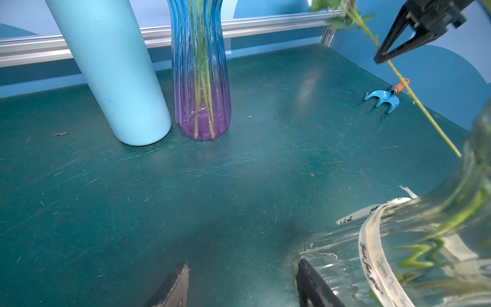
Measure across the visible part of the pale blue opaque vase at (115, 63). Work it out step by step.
True size ≈ 8.0 cm
Opposite edges: (86, 78), (146, 48)
Size in pixels = √((146 − 86)² + (78 − 48)²) = 67 px
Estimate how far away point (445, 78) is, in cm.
44.3
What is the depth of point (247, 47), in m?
0.521
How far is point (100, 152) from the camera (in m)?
0.281
